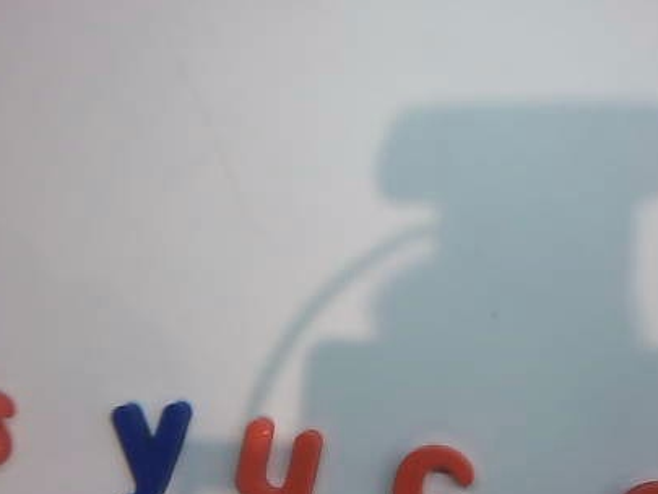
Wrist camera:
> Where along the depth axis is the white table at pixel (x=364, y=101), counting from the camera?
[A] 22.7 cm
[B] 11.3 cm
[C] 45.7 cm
[A] 22.7 cm
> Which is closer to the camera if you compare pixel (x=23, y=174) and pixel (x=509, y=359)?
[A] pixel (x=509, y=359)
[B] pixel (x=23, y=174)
[A] pixel (x=509, y=359)
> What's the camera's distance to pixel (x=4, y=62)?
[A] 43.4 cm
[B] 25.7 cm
[B] 25.7 cm
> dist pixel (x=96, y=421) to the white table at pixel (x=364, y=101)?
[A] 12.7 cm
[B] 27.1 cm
[A] 12.7 cm
